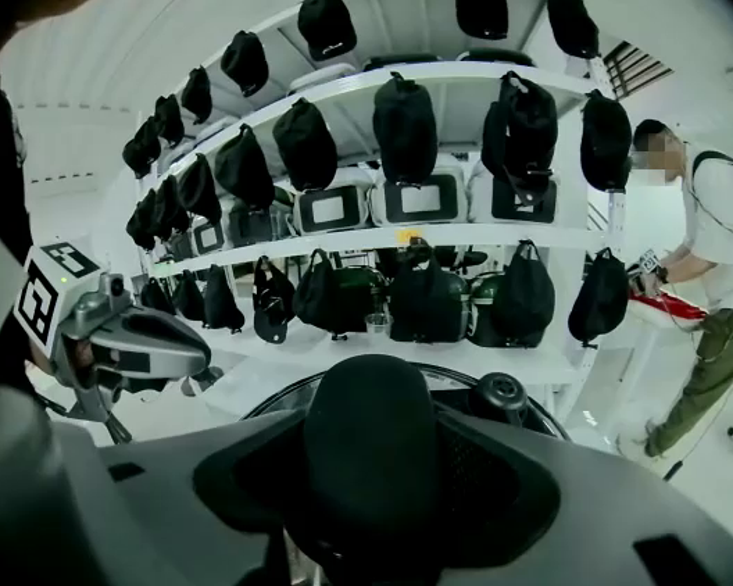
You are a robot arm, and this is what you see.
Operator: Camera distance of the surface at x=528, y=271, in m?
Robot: Approx. 0.387 meters.
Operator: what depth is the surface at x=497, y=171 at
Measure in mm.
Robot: Approx. 383 millimeters.
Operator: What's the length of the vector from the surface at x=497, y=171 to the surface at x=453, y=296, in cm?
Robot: Approx. 30.4 centimeters.
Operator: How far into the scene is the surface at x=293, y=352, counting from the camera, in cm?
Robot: Approx. 74.7 centimeters.
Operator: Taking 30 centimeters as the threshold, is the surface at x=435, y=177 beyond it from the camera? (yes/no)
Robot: Yes.
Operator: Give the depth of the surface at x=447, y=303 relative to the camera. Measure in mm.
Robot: Approx. 463 millimeters.
